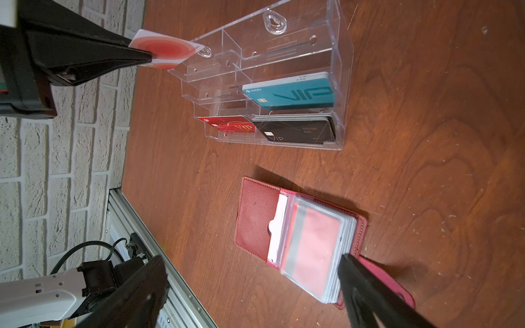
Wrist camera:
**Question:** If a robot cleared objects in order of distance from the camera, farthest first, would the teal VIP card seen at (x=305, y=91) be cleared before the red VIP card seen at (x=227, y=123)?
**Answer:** No

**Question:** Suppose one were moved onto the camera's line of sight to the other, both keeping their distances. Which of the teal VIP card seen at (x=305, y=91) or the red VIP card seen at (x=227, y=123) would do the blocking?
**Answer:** The teal VIP card

